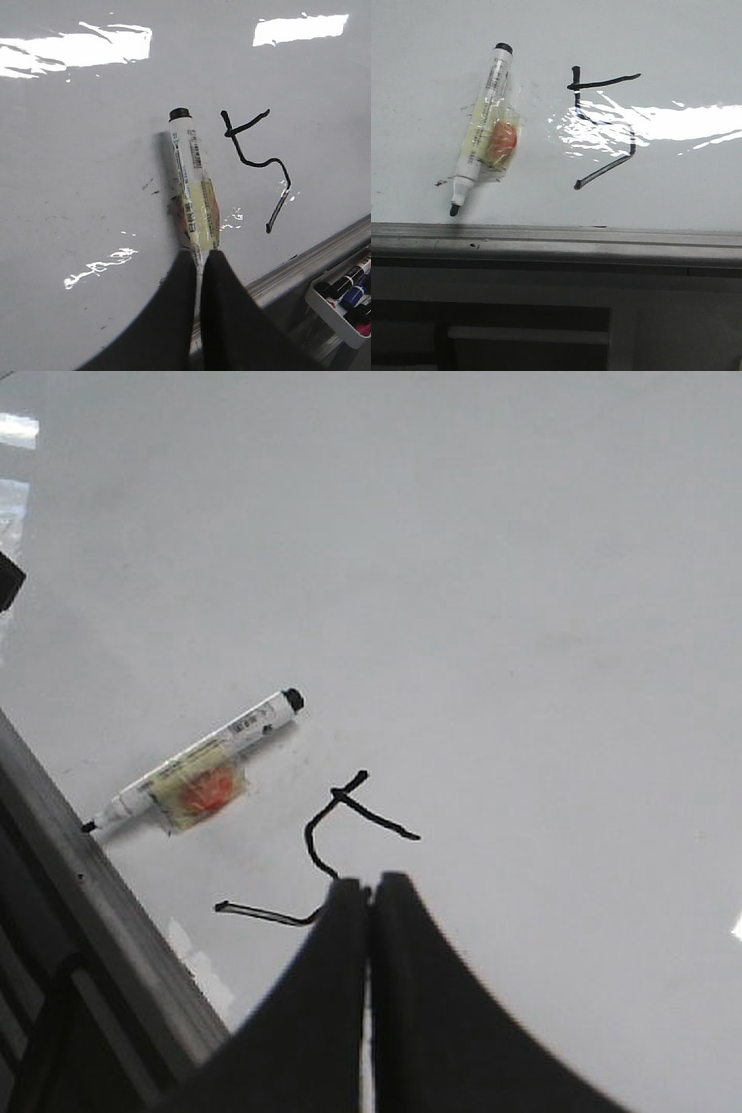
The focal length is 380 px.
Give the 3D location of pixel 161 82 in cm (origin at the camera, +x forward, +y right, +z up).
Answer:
(25.9, -1.6, 7.1)

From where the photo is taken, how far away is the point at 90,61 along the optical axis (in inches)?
9.30

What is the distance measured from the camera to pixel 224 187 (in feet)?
0.887

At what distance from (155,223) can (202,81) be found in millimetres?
112

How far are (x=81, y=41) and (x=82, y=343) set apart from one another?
173mm

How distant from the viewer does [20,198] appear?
8.04 inches

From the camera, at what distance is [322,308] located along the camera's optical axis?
1.541 ft

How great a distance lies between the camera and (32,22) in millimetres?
222

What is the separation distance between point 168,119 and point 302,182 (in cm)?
13.1

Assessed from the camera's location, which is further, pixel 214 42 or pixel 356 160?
pixel 356 160

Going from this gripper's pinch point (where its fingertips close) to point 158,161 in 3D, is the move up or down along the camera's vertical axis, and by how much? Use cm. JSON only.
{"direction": "up", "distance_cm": 4.4}

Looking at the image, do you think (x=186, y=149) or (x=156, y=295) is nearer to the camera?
(x=156, y=295)

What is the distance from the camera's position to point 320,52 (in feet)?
1.147

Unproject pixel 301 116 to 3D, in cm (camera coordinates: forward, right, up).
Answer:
(32.5, 10.0, 6.0)

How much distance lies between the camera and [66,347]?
0.203m

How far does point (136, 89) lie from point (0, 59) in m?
0.078

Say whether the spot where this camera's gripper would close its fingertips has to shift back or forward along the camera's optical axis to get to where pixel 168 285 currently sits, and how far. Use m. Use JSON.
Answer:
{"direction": "back", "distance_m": 0.026}

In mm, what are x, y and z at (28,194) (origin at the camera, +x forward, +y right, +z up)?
(206, -83, -5)

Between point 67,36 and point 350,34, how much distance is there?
0.289 metres

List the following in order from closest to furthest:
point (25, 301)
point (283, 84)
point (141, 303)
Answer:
point (25, 301) < point (141, 303) < point (283, 84)

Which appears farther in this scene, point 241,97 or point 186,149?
point 241,97

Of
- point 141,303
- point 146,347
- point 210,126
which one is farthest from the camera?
point 210,126

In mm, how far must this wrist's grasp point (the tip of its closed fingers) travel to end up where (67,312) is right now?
116

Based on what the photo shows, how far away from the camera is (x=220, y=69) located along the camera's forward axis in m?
0.287

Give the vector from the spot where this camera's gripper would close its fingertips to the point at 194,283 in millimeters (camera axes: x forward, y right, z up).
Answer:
(-22, -2, 4)

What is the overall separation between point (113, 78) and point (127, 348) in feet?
0.662

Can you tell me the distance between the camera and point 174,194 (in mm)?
250
